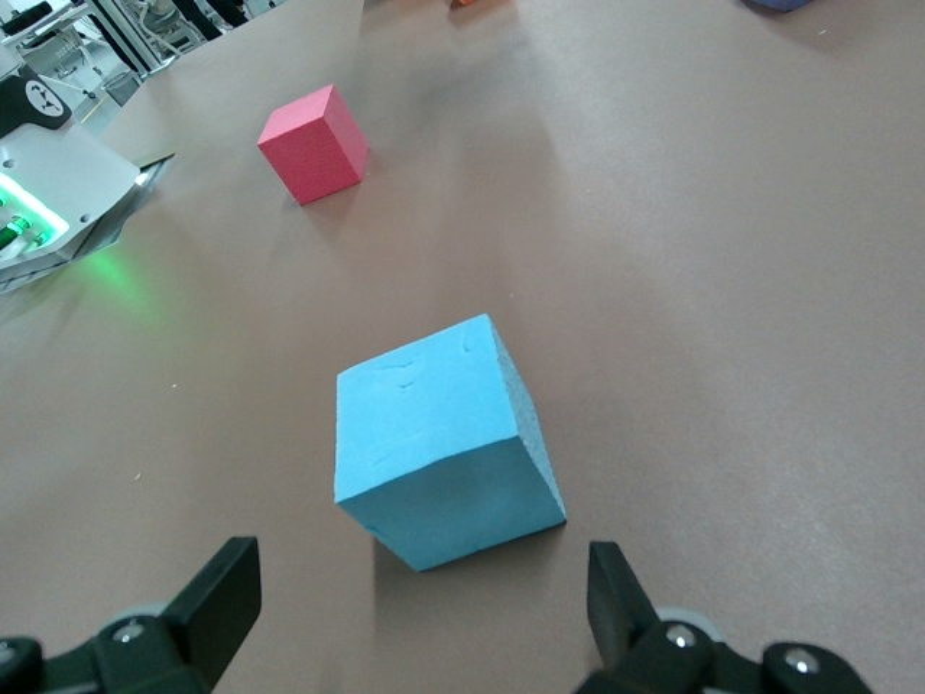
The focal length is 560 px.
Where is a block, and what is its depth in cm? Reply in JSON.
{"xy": [441, 469], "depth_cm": 17.2}
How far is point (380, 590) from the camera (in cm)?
21.6
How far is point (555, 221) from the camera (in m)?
0.32
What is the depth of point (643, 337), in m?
0.25
